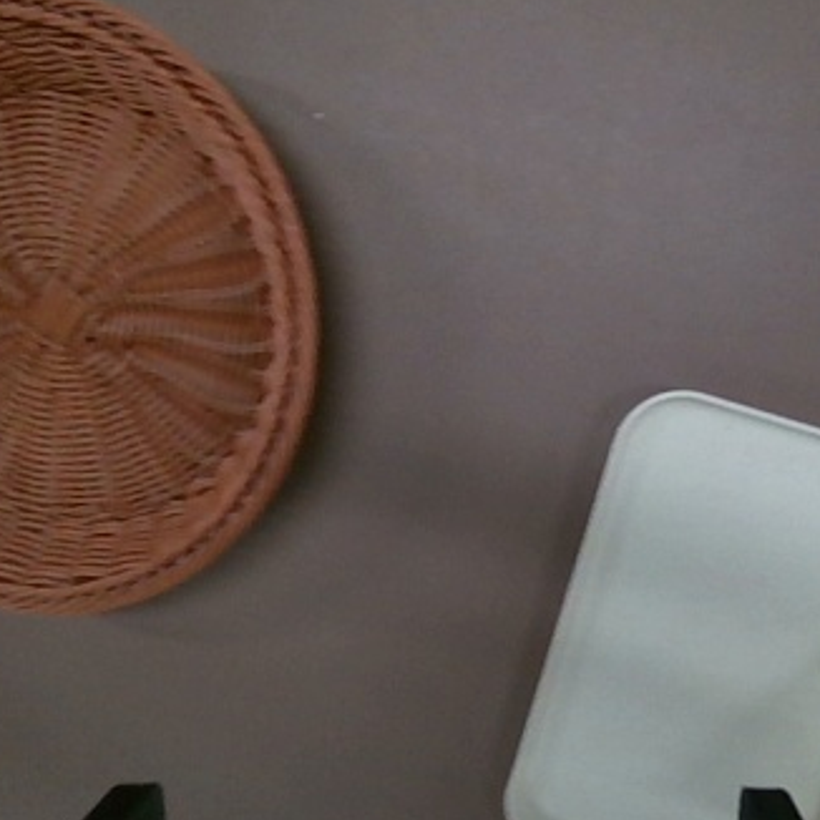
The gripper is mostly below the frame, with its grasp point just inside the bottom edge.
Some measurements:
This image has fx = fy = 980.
Prompt: What is the projected distance from the fingertips to the basket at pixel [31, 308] along the approach direction (cm)? Return JSON.
Response: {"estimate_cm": 36}

Prompt: What is the separation between the fingertips and the tray at pixel [758, 547] (cm)? Return JSON.
Response: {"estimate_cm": 36}

Prompt: Is the basket positioned to the left or right of the gripper in this frame? Return JSON.
Response: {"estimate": "left"}

Prompt: Should the gripper go up or down in the onboard camera view so it's aimed squarely at the basket? Return JSON.
Response: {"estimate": "up"}

